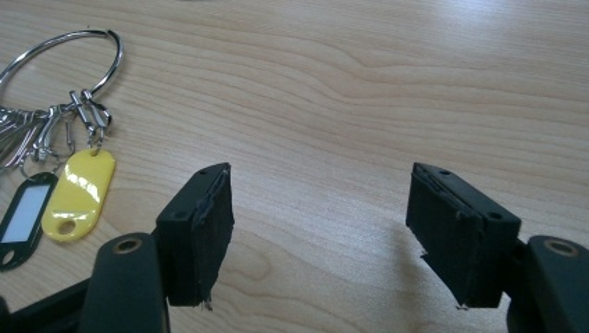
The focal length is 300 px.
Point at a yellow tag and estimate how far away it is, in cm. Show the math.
Location: (77, 193)
Endpoints: (60, 242), (96, 152)
Apparent size = sqrt((96 - 60)**2 + (242 - 152)**2) = 97 px
True size ~ 4.6 cm
Distance = focal length * true size / apparent size = 300 * 4.6 / 97 = 14.2 cm
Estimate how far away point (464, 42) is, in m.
0.168
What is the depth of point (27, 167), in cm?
16.1
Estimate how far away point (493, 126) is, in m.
0.138
